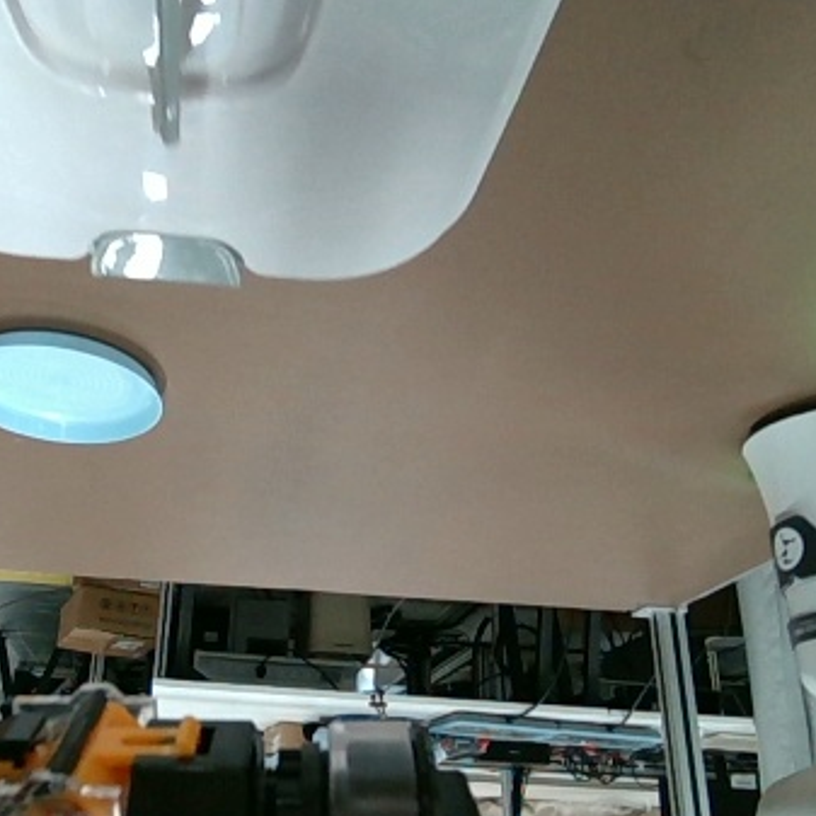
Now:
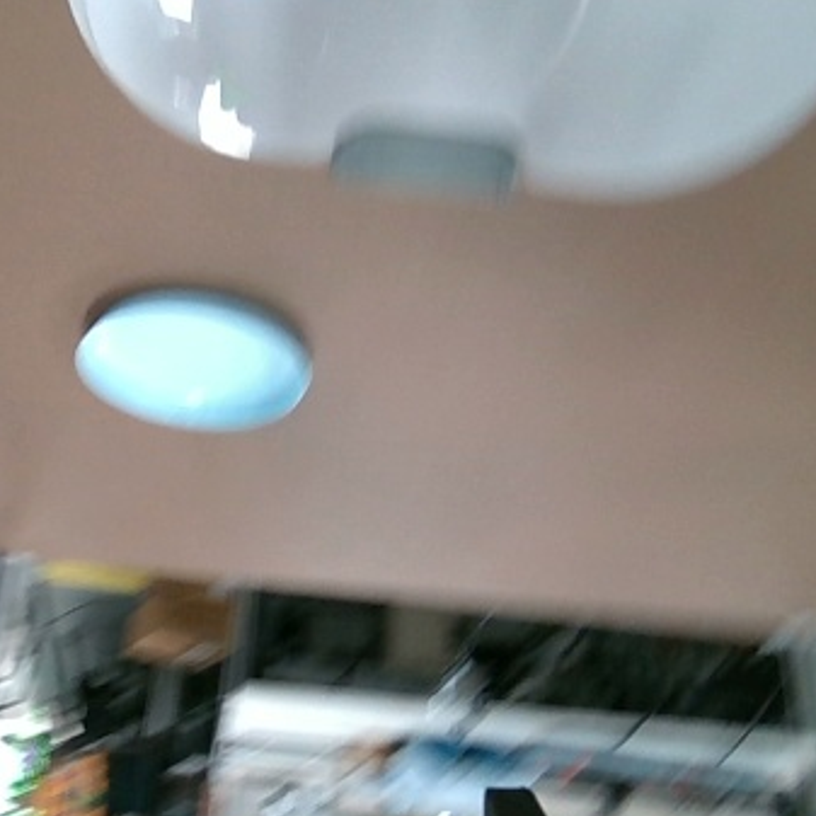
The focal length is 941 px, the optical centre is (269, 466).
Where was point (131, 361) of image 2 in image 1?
[1, 387]
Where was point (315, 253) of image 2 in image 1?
[153, 295]
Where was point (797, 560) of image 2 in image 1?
[641, 547]
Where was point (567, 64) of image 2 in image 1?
[256, 198]
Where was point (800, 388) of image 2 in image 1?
[603, 402]
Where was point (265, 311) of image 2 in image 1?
[116, 344]
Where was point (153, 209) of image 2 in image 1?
[0, 260]
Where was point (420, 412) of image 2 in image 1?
[274, 427]
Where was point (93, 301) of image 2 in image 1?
out of view
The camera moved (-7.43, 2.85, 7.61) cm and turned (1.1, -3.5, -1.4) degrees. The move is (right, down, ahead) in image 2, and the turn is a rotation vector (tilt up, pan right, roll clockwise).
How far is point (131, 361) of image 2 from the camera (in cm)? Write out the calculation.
Match in image 1: (1, 387)
Lens distortion: small
With the camera's turn undone = (1, 387) rotated by (-1.1, 3.5, 1.4) degrees = (64, 401)
Parallax in x = 64 - 131 = -67 px
Pixels from centre = 64 - 269 = -205 px
Depth = (focal length * move right - pixels from centre * move ahead) / parallax = (941 * (-7.43) - (-205) * 7.61) / (-67) = (-6991.63 - (-1560.05)) / (-67) = -5431.58 / (-67) = 81.1 cm
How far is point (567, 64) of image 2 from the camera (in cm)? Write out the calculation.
Match in image 1: (256, 198)
Lens distortion: small
With the camera's turn undone = (256, 198) rotated by (-1.1, 3.5, 1.4) degrees = (320, 218)
Parallax in x = 320 - 567 = -247 px
Pixels from centre = 320 - 269 = 51 px
Depth = (focal length * move right - pixels from centre * move ahead) / parallax = (941 * (-7.43) - 51 * 7.61) / (-247) = (-6991.63 - 388.11) / (-247) = -7379.74 / (-247) = 29.9 cm
